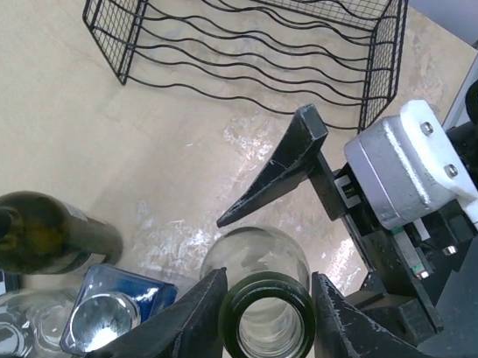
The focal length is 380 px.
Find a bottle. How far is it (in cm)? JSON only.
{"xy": [34, 235], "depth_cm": 31.0}
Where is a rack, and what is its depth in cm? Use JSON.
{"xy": [225, 48], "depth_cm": 58.7}
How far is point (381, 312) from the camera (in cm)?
20.8
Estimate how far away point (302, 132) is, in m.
0.20
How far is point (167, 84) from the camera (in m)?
0.56
